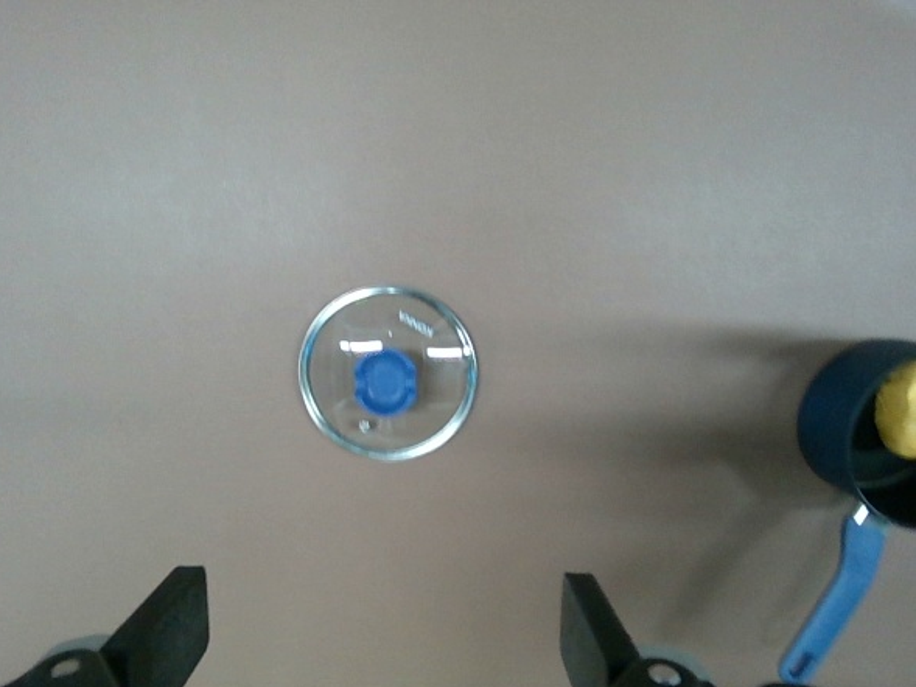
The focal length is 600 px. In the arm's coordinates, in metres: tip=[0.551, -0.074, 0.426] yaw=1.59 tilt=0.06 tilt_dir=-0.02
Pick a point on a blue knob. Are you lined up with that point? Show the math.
Blue knob: pixel (384, 373)
Going straight down, the gripper lands at: (412, 388)
Error right in the picture ≈ -0.024 m
Error up in the picture ≈ 0.014 m
Picture right, in the arm's axes = (cos(yaw), sin(yaw)) = (cos(1.59), sin(1.59)) = (-0.019, 1.000)
Picture up, in the arm's axes = (-sin(yaw), cos(yaw)) = (-1.000, -0.019)
Move = error right × picture right + error up × picture up = -0.024 × (-0.019, 1.000) + 0.014 × (-1.000, -0.019) = (-0.014, -0.024) m
Goal = tip + move = (0.551, -0.074) + (-0.014, -0.024) = (0.537, -0.098) m
Distance to move = √((-0.014)² + (-0.024)²) = 0.028 m
Lined up (within 0.02 m)? 0.028 ≥ 0.02, so no
